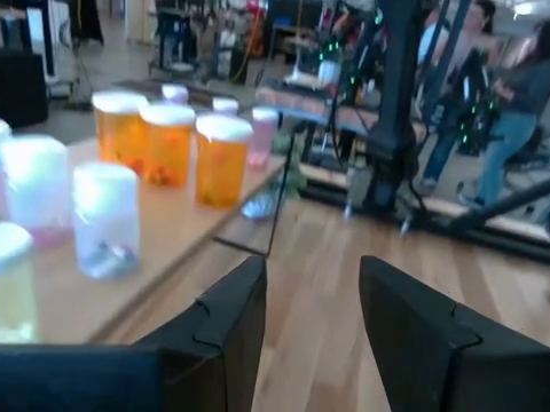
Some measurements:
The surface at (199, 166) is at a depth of 32 centimeters.
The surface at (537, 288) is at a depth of 56 centimeters.
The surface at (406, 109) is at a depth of 59 centimeters.
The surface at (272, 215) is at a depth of 61 centimeters.
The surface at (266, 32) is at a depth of 528 centimeters.
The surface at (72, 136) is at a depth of 306 centimeters.
